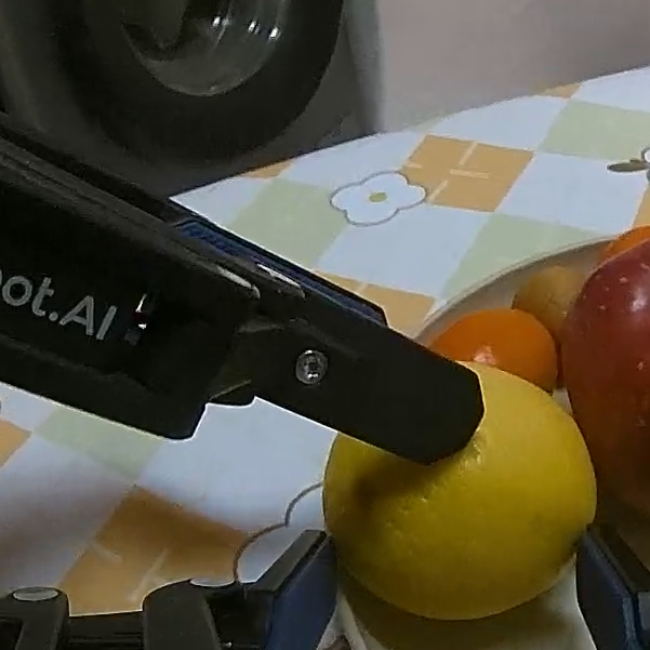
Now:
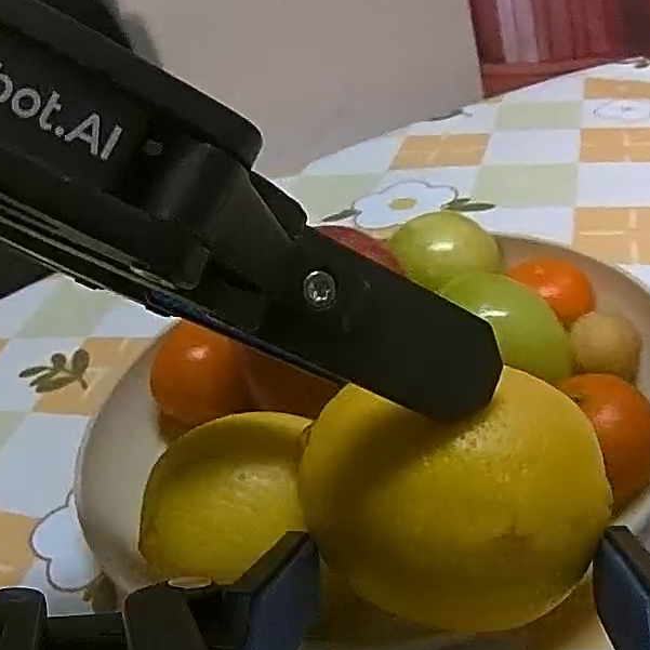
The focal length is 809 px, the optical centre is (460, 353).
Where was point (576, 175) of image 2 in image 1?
out of view
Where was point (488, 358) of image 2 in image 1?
moved
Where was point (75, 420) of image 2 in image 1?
hidden
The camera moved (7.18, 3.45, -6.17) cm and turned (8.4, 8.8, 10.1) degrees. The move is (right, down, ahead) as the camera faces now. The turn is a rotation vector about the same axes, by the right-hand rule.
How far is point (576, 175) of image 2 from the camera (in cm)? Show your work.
Same point in image 1: out of view, so can't triangulate
Estimated depth: about 41.8 cm
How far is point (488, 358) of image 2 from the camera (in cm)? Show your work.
Same point in image 1: it moved, so can't triangulate
Estimated depth: about 12.4 cm
